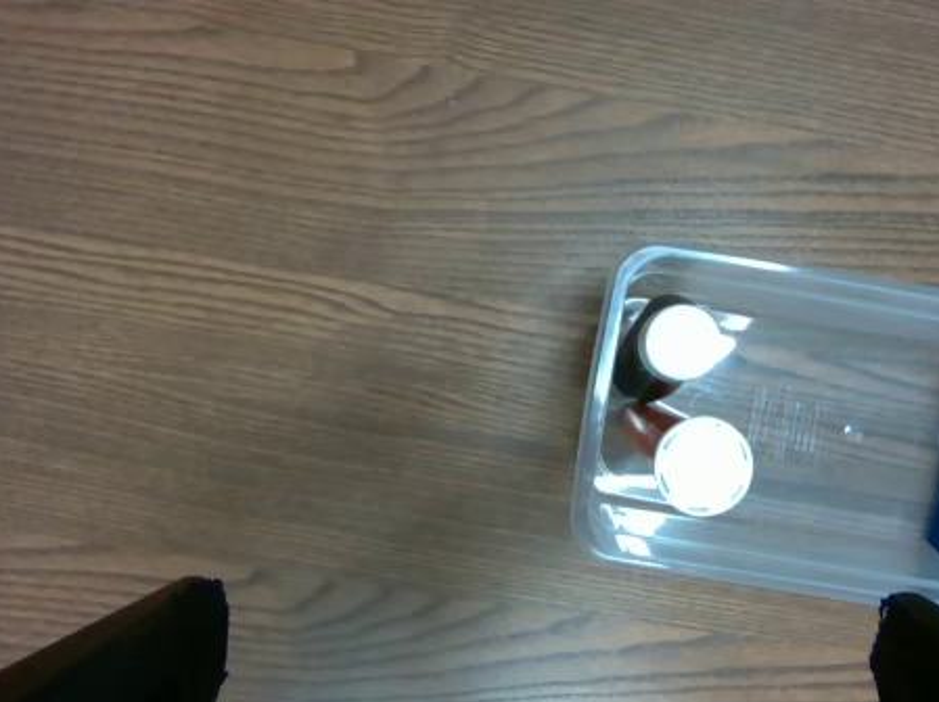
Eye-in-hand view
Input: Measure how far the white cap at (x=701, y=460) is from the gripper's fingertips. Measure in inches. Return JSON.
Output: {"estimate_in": 5.9}
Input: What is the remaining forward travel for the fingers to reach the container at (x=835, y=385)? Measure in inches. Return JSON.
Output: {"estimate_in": 10.6}
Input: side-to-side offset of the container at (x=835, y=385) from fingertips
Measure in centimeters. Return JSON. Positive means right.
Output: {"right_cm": 16.1}
